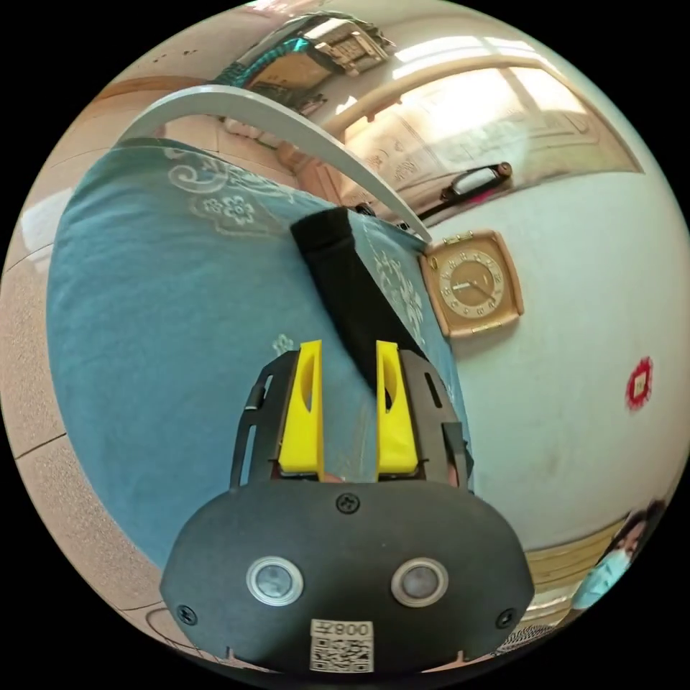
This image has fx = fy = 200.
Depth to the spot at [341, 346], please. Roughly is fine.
~11 in
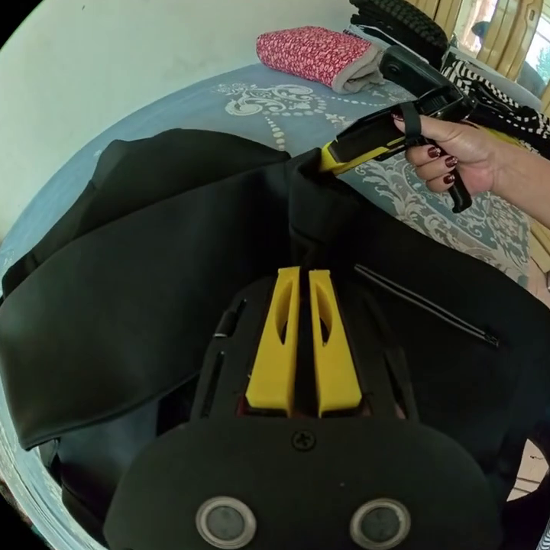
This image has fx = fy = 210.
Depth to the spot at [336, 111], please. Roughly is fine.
~17 in
